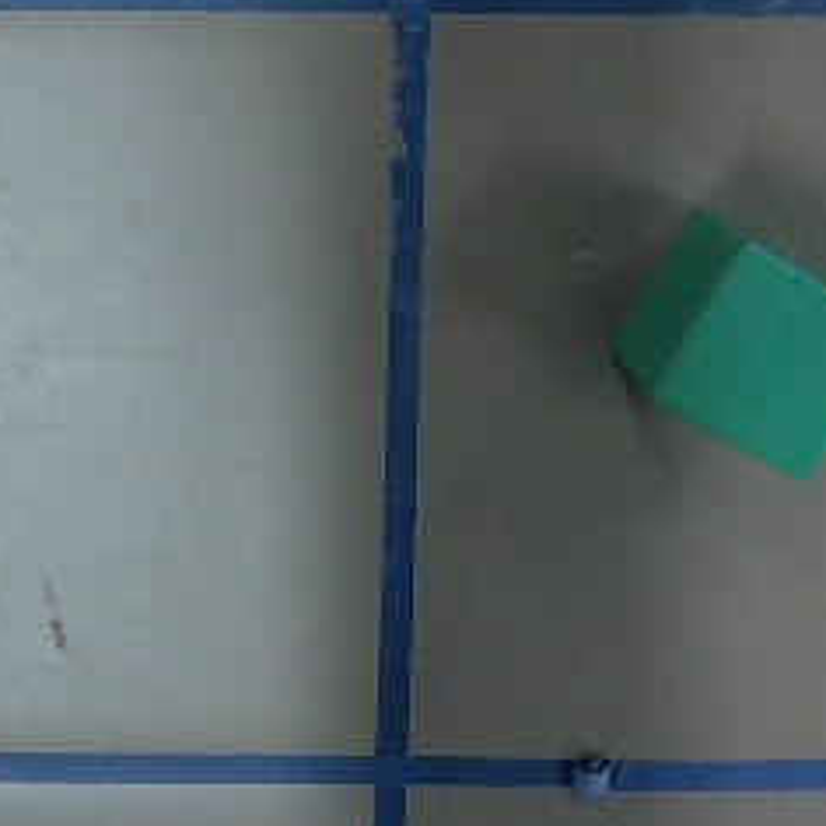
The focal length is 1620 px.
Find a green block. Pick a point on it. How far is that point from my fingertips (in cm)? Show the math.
Where the fingertips would meet: pixel (369, 788), depth: about 16.0 cm
Green block: pixel (761, 355), depth: about 42.2 cm
Ahead = object depth - fingertip depth = 42.2 - 16.0 = 26.2 cm
Right of the fingertips: about 12.2 cm
Down from the fingertips: about -1.9 cm
Straight-line distance = sqrt(ahead^2 + right^2 + down^2) = sqrt(26.2^2 + 12.2^2 + (-1.9)^2) = 29.0 cm
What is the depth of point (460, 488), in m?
0.48
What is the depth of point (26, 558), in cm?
48.9
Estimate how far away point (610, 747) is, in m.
0.50
